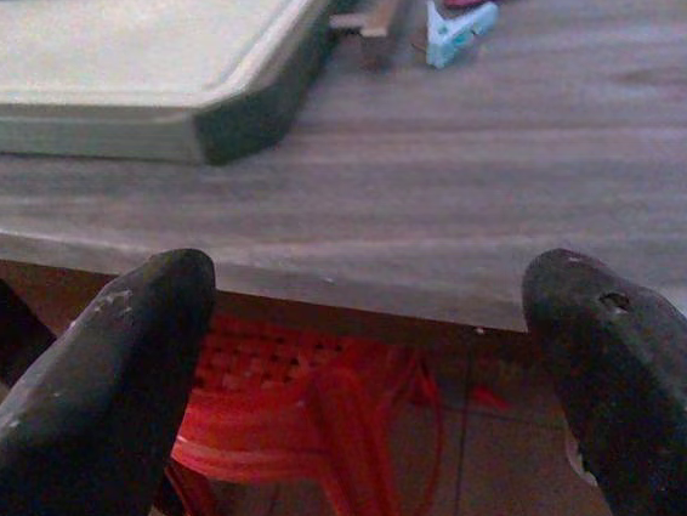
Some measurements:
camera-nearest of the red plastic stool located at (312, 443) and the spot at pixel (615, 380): the spot at pixel (615, 380)
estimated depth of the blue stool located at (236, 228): no blue stool in this image
